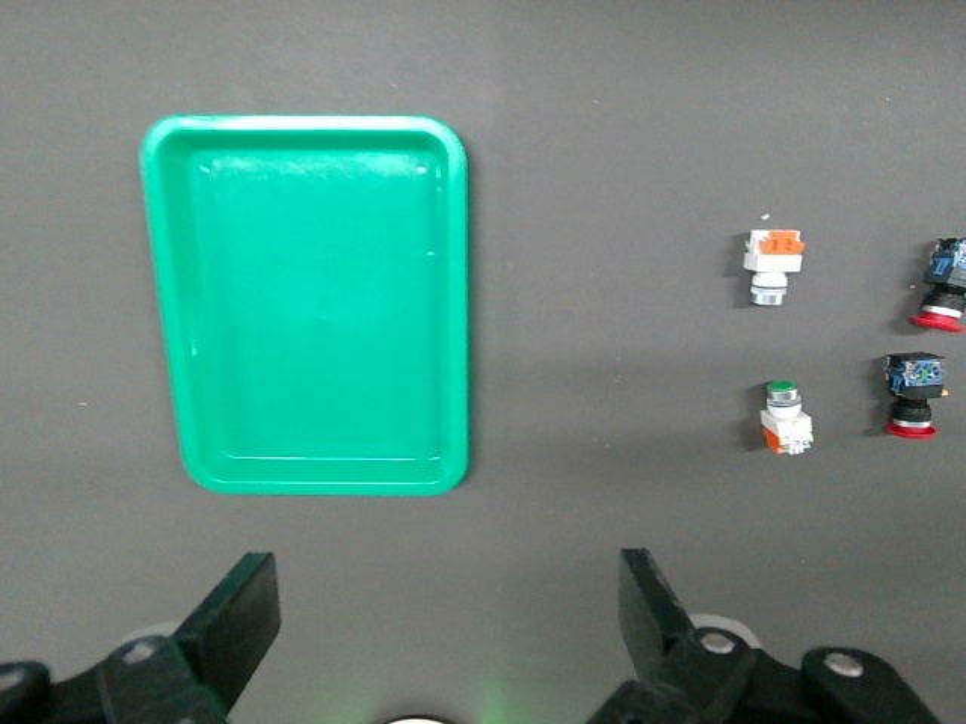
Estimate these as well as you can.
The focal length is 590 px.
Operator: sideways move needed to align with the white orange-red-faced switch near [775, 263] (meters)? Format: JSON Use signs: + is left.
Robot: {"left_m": -0.253}
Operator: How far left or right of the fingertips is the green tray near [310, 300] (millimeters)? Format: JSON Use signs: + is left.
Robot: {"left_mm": 150}
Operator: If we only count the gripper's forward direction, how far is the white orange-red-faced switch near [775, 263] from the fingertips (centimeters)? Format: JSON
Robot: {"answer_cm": 34.0}
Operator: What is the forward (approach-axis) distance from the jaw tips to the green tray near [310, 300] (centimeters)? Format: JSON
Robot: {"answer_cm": 37.2}
